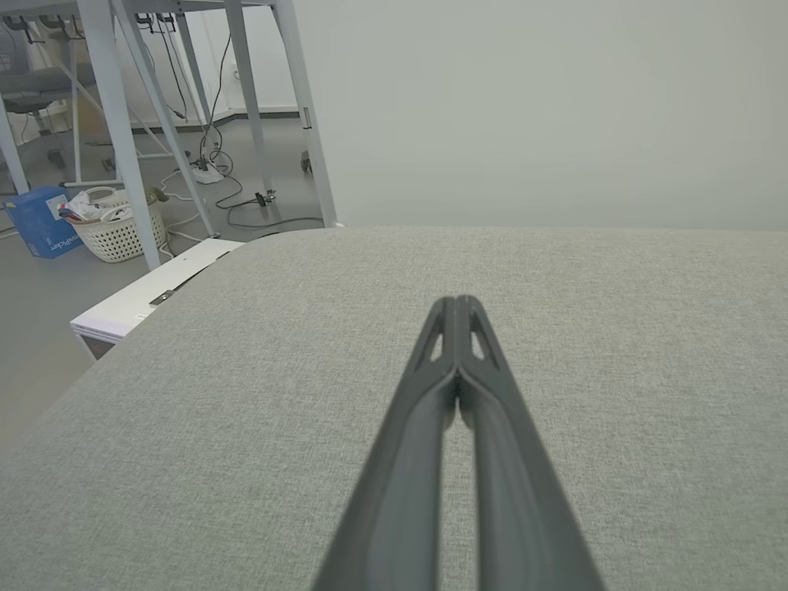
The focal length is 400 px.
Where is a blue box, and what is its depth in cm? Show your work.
Location: (48, 232)
Edge pixels: (31, 190), (57, 255)
Apparent span = √((57 - 31)² + (255 - 190)²) = 70 px
Real span ≈ 22.8 cm
Depth = focal length · real span / apparent span = 400 · 22.8 / 70 = 130.3 cm
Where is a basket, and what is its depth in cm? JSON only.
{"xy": [110, 235], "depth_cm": 122.0}
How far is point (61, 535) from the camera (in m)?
0.202
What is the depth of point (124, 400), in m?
0.282
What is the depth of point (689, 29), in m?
0.523
